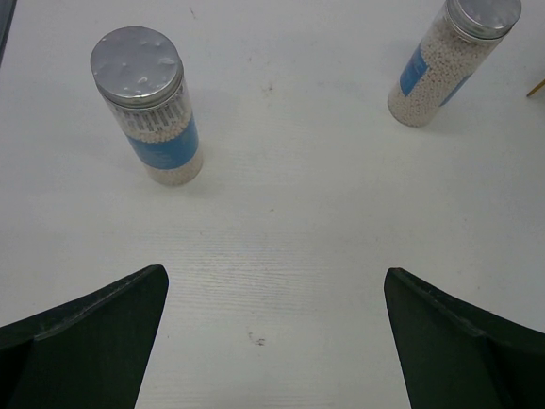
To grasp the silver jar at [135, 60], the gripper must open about 55 mm.
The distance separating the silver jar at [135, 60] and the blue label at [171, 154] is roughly 86 mm.
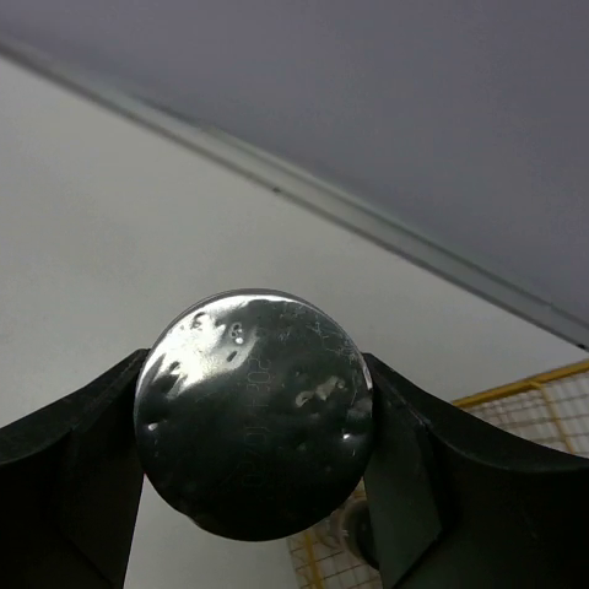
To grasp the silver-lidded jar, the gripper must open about 54 mm.
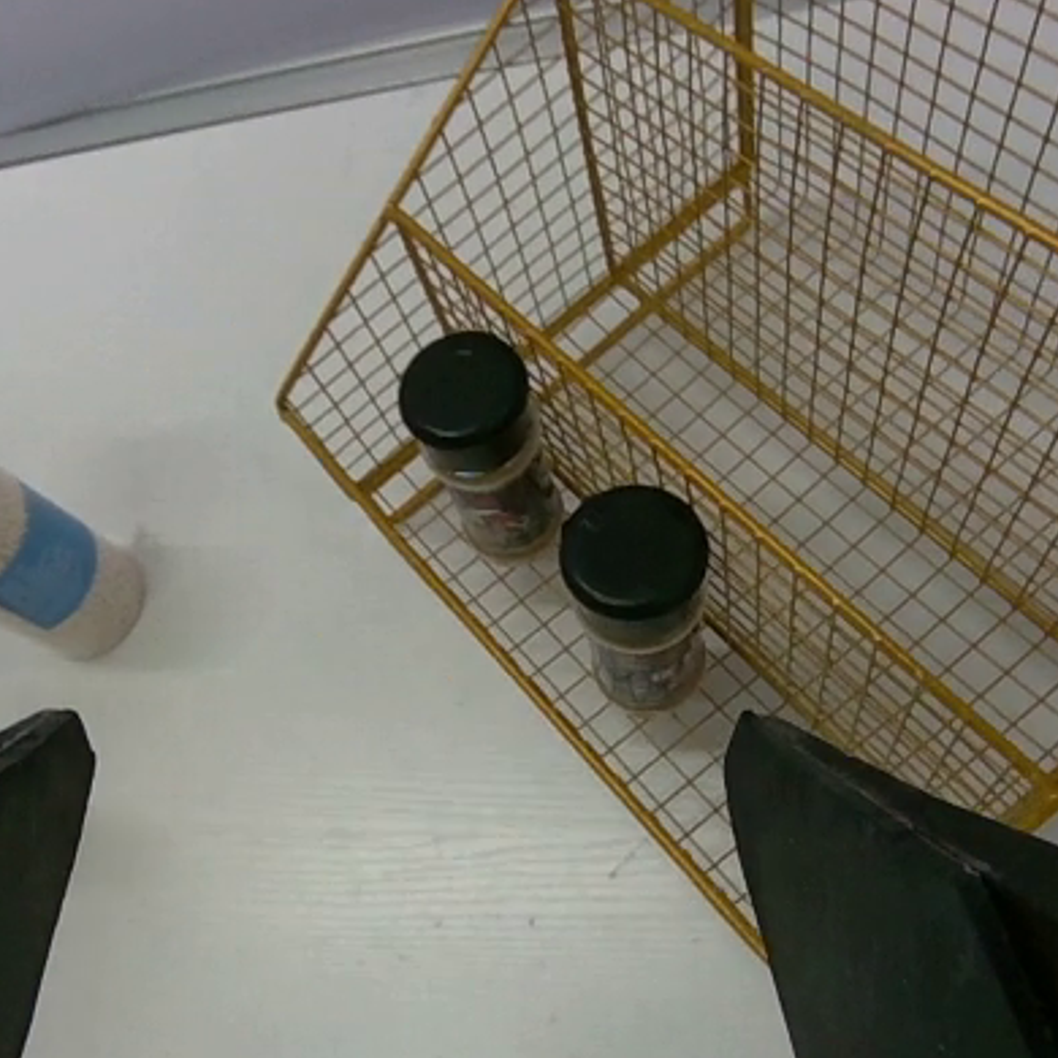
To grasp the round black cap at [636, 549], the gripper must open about 40 mm.
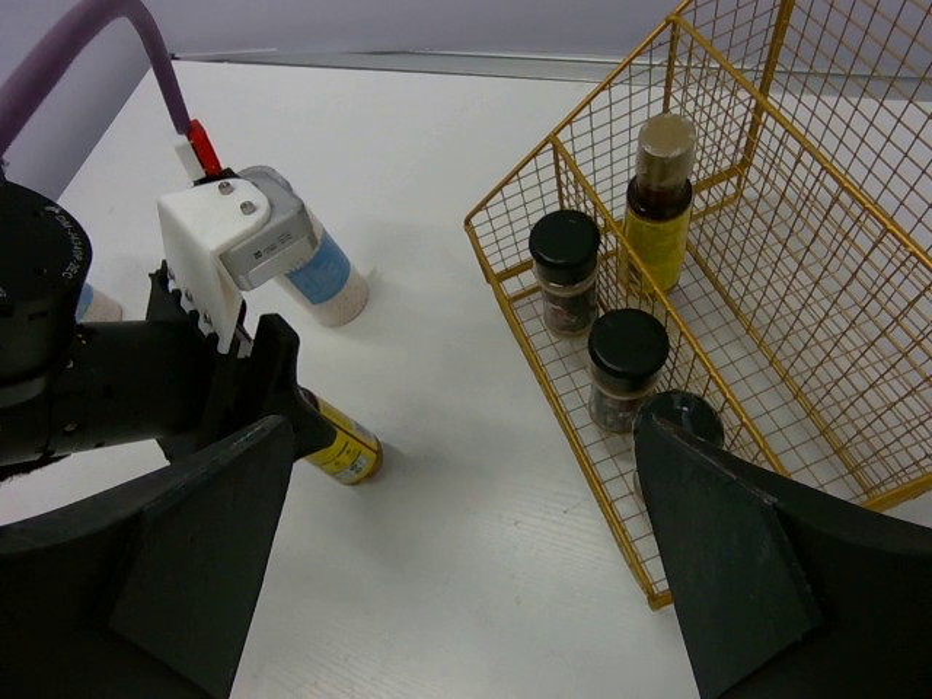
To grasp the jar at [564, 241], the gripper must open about 36 mm.
